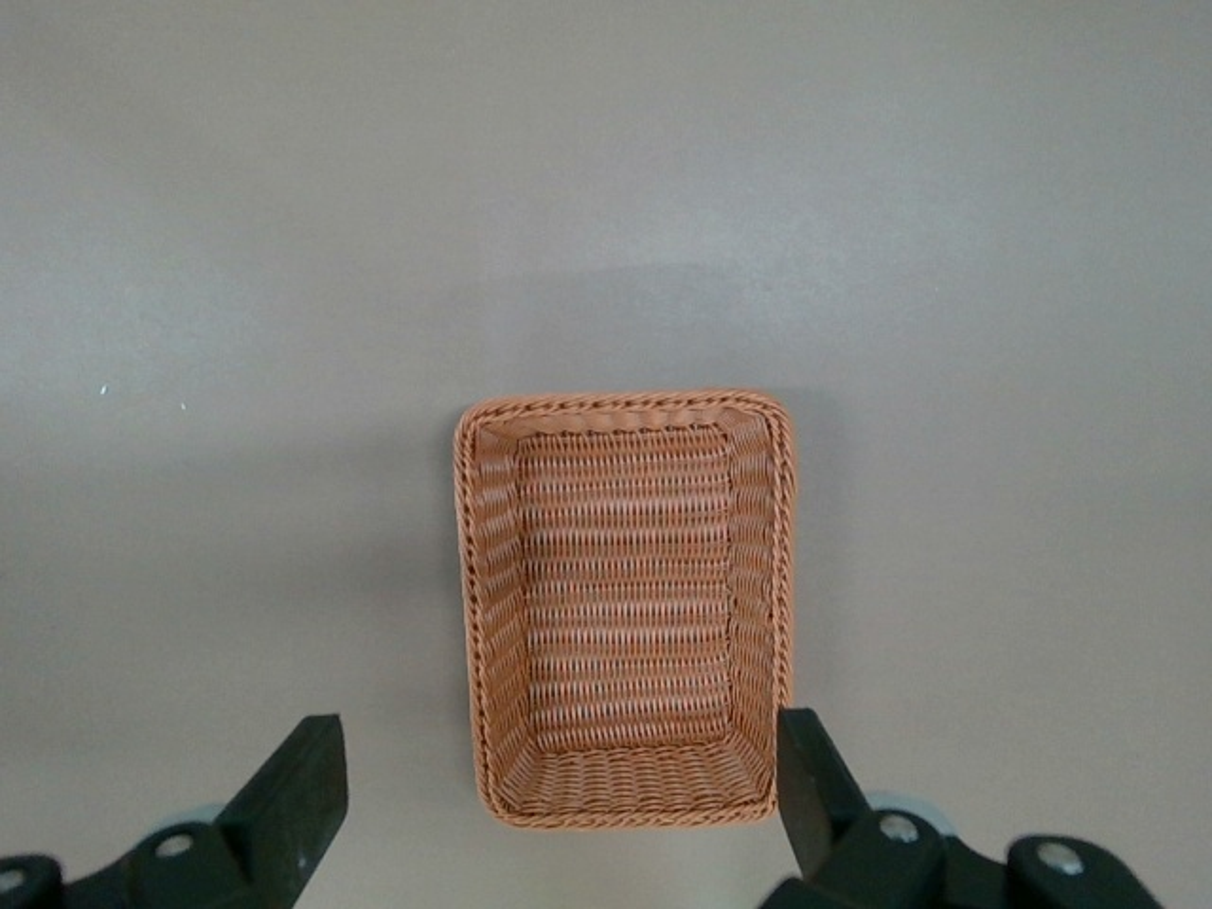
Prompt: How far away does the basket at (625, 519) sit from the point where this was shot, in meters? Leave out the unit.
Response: 0.588

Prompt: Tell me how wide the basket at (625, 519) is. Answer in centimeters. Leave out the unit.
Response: 24.0

